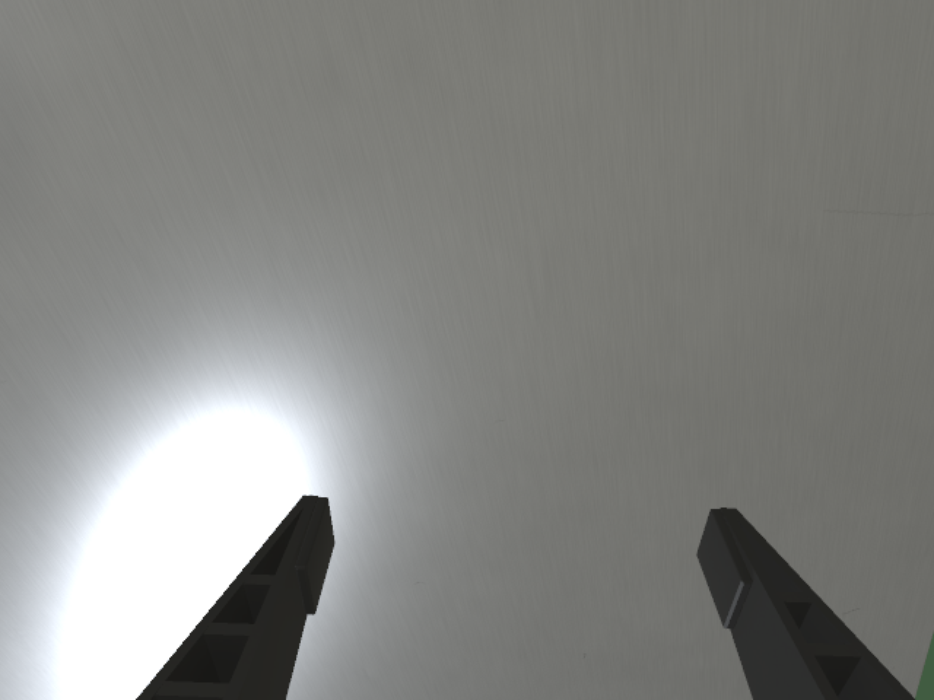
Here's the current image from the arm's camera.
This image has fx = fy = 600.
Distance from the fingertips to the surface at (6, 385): twenty-four centimetres.
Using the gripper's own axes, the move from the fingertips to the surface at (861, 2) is eleven centimetres to the right, eleven centimetres up and twelve centimetres forward.
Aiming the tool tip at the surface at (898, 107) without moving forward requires thirteen centimetres to the right and eight centimetres up.
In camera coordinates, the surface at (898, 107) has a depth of twenty centimetres.
